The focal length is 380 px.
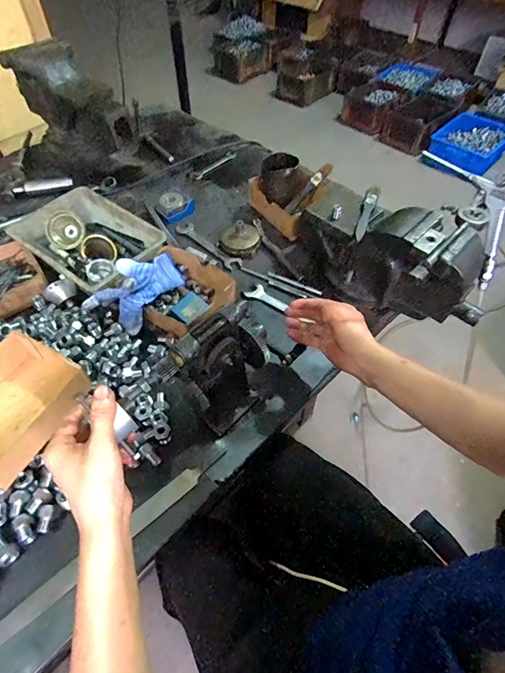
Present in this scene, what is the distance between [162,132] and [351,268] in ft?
2.345

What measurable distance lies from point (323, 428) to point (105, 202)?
86.8 centimetres

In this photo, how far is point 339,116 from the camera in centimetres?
248.7

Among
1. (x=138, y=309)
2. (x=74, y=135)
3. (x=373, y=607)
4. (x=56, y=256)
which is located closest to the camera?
(x=373, y=607)

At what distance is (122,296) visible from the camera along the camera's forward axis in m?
0.608

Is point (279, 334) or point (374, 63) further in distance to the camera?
point (374, 63)

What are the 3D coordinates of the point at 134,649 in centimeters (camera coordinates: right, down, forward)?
(-8.9, 23.5, 28.8)

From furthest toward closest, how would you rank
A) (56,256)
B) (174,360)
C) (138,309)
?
(56,256), (138,309), (174,360)

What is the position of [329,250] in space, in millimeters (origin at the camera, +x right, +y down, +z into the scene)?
(135, -152, 676)

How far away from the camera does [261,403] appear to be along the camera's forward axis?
0.560 metres

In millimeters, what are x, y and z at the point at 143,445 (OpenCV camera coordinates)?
(-141, 141, 495)

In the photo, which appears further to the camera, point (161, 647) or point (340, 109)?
point (340, 109)

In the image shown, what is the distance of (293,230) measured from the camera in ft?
2.496

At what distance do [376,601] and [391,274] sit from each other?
45.9 cm

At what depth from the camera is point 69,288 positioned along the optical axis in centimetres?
64.8

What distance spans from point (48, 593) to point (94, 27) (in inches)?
62.09

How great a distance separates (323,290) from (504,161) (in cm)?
202.3

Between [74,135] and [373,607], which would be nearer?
[373,607]

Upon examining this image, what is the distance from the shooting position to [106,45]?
1268mm

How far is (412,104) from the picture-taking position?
7.837 feet

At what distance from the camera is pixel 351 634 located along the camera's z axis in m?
0.458

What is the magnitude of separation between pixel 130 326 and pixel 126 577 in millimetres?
388

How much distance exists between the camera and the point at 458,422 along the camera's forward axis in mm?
439
